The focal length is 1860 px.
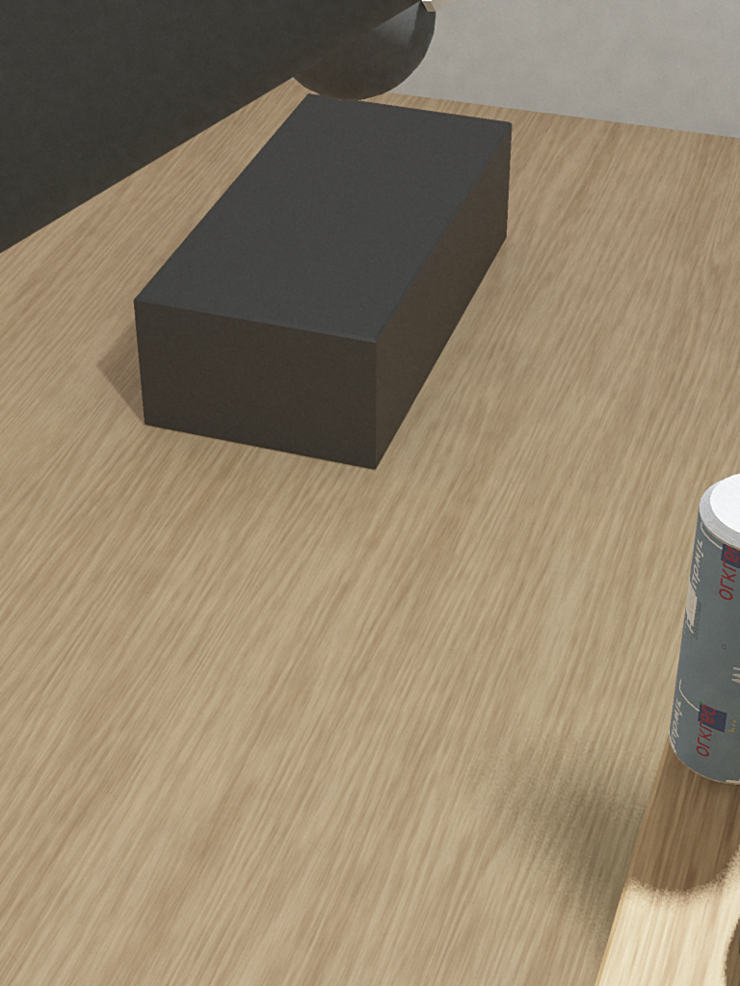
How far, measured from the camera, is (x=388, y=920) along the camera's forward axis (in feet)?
6.302

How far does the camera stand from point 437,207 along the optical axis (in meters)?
2.715

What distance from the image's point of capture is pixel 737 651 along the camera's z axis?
75.1cm

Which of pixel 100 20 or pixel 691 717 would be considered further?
pixel 691 717

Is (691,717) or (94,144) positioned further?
(691,717)

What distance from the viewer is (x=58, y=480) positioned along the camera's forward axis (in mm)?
2534

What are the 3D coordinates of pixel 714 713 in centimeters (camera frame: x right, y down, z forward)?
(14.4, 9.2, 77.5)

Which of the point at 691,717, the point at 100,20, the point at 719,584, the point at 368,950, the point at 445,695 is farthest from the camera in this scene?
the point at 445,695

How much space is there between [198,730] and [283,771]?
0.120m

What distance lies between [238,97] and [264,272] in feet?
7.477

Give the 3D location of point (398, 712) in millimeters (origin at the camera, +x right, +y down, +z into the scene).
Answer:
(33, 256, 2169)

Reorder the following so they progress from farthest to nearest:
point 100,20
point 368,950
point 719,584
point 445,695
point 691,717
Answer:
point 445,695
point 368,950
point 691,717
point 719,584
point 100,20

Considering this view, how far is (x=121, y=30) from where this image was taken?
27.4 centimetres

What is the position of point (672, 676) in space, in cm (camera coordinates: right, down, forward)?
(36.1, 21.9, 221.8)

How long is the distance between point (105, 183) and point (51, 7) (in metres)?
0.038

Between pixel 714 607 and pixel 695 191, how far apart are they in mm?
2561

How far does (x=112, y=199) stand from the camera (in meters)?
3.185

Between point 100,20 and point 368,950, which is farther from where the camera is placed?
point 368,950

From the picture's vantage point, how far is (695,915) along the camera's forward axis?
0.743 m

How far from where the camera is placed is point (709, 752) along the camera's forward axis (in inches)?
31.05

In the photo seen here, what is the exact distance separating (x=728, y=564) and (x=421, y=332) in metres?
1.934

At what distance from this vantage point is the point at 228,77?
11.48 inches

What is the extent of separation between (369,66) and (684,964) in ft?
1.268
